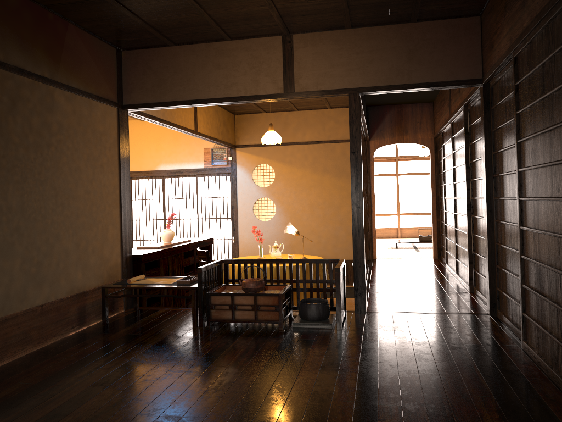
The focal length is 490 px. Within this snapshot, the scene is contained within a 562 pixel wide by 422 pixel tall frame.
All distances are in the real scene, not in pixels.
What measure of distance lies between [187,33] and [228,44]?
0.41 metres

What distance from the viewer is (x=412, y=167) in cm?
1632

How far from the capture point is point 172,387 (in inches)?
109

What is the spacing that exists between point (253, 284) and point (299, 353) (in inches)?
35.3

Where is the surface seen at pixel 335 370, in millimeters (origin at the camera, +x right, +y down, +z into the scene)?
(333, 1058, 2965)

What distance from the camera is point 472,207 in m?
5.20

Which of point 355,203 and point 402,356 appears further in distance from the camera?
point 355,203

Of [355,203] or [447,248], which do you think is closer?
[355,203]

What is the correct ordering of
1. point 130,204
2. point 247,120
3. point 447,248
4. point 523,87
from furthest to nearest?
point 247,120 > point 447,248 > point 130,204 > point 523,87

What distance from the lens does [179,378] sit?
291 cm

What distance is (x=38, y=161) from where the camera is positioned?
3681 mm

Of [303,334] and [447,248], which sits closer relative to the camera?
[303,334]

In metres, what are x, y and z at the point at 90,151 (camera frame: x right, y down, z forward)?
(-1.70, -0.41, 4.34)

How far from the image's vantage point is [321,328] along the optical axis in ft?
13.0

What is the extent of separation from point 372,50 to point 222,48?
1.43m

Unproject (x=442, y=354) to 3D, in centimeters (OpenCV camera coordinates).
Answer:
(106, 104, 322)

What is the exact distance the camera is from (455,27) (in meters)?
4.26

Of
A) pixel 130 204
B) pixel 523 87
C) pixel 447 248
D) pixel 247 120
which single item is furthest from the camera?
pixel 247 120

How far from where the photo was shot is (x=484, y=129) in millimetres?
4208

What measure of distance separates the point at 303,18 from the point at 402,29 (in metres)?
0.91

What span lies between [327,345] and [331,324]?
18.4 inches

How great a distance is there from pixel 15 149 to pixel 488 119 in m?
3.76

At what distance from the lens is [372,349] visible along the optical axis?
3350 mm
